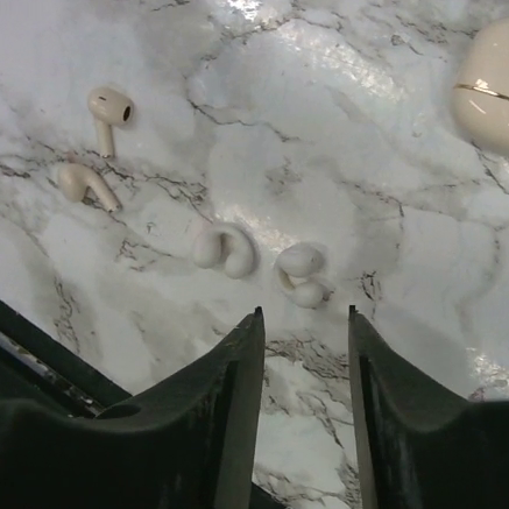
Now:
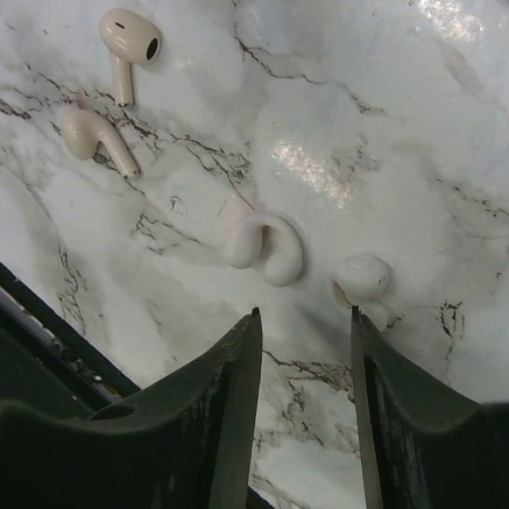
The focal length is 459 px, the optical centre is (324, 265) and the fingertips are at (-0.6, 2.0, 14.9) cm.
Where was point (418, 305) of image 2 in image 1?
[343, 278]
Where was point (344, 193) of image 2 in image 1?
[278, 201]
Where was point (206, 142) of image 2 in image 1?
[172, 177]
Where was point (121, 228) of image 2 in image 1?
[107, 255]
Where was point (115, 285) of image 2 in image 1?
[104, 304]
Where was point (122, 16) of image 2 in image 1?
[104, 92]
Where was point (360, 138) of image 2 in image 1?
[285, 159]
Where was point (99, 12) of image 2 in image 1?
[85, 91]
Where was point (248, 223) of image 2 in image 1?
[209, 233]
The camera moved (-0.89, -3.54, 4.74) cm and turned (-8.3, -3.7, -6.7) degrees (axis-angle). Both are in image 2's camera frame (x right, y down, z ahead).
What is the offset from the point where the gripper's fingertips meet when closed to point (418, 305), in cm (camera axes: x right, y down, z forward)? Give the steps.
In image 1: (343, 278)
Lens distortion: small
Without the rotation = (343, 278) rotated by (8.3, 3.7, 6.7) degrees = (375, 215)
Disparity in y = 215 - 305 = -90 px
Pixels from centre = 215 - 265 = -50 px
Depth = (focal length · move down - pixels from centre · move ahead) / disparity = (459 · (-3.54) - (-50) · 4.74) / (-90) = (-1624.86 - (-237)) / (-90) = -1387.86 / (-90) = 15.4 cm
Right of the camera = (x - centre x) · depth / focal length = (418 - 324) · 15.4 / 459 = 3.2 cm
Down from the camera = (y - centre y) · depth / focal length = (305 - 265) · 15.4 / 459 = 1.3 cm
From the fingertips = (right, down, depth) - fingertips = (3.2, 1.3, 15.4) - (-0.6, 2.0, 14.9) = (3.8, -0.7, 0.5) cm
Between the fingers? maybe
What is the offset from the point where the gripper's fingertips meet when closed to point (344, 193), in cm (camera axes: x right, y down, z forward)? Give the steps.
In image 1: (278, 201)
Lens distortion: small
Without the rotation = (278, 201) rotated by (8.3, 3.7, 6.7) degrees = (319, 128)
Disparity in y = 128 - 193 = -65 px
Pixels from centre = 128 - 265 = -137 px
Depth = (focal length · move down - pixels from centre · move ahead) / disparity = (459 · (-3.54) - (-137) · 4.74) / (-65) = (-1624.86 - (-649.38)) / (-65) = -975.48 / (-65) = 15.0 cm
Right of the camera = (x - centre x) · depth / focal length = (344 - 324) · 15.0 / 459 = 0.7 cm
Down from the camera = (y - centre y) · depth / focal length = (193 - 265) · 15.0 / 459 = -2.4 cm
From the fingertips = (right, down, depth) - fingertips = (0.7, -2.4, 15.0) - (-0.6, 2.0, 14.9) = (1.3, -4.4, 0.1) cm
Between the fingers? no
